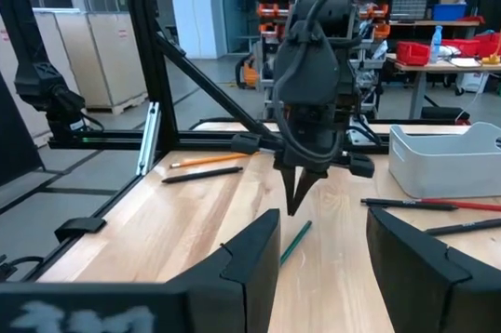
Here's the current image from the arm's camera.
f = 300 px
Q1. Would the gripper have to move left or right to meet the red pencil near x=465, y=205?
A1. right

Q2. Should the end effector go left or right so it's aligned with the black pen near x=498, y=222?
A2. right

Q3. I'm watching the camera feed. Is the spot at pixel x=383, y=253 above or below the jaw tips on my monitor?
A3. Below.

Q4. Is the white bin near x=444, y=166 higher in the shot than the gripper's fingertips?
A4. Yes.

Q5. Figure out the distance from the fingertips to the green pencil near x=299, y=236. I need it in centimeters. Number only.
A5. 30.2

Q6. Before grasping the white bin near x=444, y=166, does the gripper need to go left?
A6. No.

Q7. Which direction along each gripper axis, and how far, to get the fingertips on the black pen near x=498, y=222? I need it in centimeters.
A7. right: 27.3 / down: 16.0 / forward: 26.7

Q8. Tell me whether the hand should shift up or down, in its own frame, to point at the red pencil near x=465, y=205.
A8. down

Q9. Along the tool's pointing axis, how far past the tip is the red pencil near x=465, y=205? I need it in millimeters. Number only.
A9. 312

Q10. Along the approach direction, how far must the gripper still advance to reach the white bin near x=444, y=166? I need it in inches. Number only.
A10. 12.7

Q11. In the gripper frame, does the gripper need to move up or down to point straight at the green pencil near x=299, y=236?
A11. down

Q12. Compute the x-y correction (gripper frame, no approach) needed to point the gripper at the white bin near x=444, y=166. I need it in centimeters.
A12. right: 21.2 / down: 9.6

